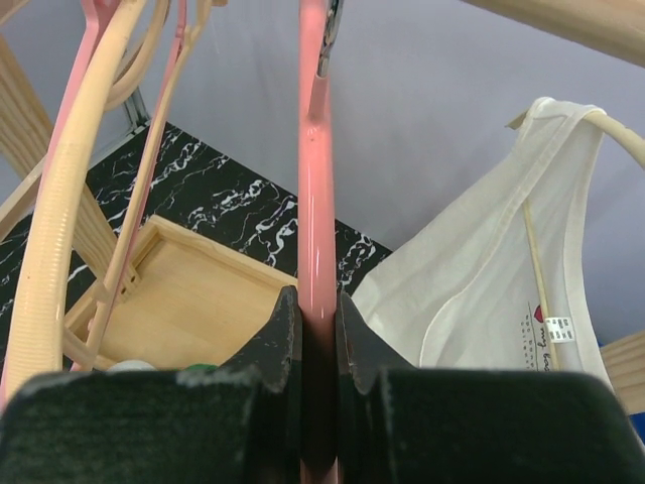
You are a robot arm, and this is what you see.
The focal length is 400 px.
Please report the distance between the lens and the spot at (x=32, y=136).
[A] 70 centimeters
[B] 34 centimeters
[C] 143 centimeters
B
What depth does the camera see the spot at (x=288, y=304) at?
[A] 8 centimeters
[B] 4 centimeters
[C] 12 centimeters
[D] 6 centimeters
C
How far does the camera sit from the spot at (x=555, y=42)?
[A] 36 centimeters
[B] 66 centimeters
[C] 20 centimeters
A
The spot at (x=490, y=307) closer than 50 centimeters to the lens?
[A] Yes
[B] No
A
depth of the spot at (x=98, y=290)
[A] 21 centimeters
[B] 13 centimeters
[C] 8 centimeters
A
